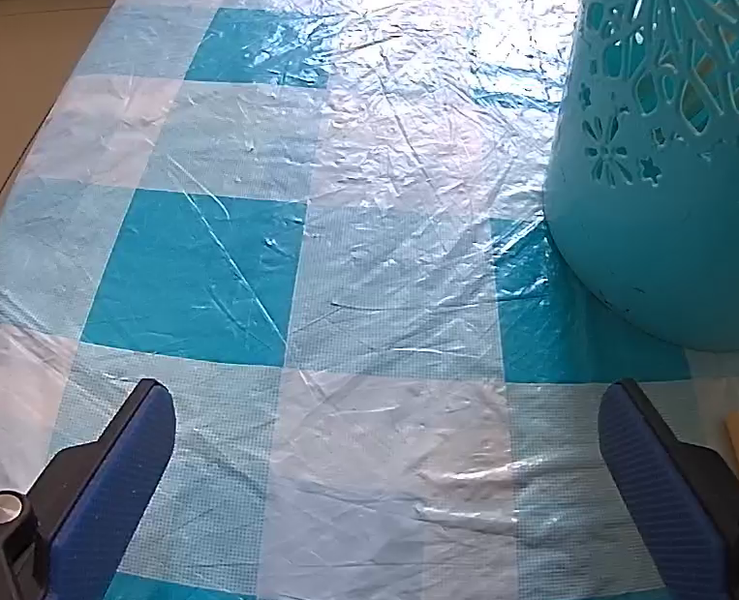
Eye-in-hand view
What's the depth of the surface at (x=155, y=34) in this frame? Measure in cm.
22.4 cm

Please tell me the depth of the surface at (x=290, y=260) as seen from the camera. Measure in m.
0.166 m

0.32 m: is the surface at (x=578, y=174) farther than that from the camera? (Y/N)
N

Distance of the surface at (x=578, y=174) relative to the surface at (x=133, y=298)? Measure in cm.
12.5 cm

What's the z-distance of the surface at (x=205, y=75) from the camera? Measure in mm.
210 mm

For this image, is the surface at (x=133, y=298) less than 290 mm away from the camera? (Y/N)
Y

